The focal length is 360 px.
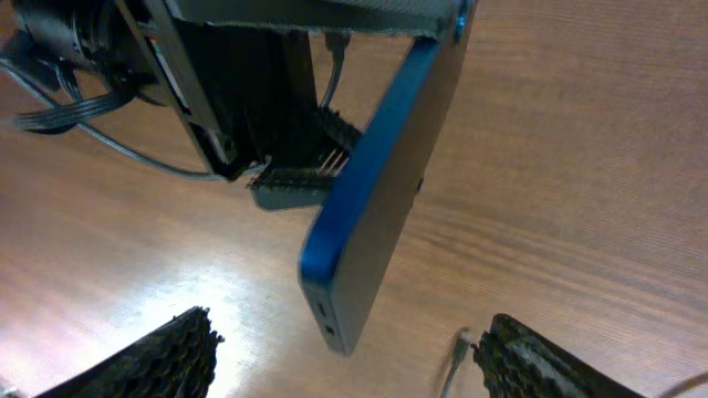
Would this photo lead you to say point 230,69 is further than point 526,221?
No

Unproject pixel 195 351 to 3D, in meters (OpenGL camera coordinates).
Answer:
(-0.038, -0.037, -0.086)

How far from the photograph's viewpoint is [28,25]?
172 millimetres

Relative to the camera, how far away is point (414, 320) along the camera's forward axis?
331 millimetres

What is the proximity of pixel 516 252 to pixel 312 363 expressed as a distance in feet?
0.742

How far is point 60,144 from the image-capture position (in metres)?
0.528

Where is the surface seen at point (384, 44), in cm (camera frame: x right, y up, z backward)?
(3.3, 15.2, -35.5)

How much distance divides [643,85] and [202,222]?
44.6 centimetres

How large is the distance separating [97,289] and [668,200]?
634 mm

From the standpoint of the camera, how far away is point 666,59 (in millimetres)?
273

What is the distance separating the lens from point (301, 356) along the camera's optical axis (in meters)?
0.371

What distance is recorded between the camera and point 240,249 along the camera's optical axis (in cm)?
40.4

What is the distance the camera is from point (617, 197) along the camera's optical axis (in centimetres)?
28.0

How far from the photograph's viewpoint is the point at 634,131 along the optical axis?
27.8 cm

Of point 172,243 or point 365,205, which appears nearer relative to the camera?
point 365,205

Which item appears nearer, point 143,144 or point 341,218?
point 341,218

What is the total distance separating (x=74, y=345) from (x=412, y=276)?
488mm
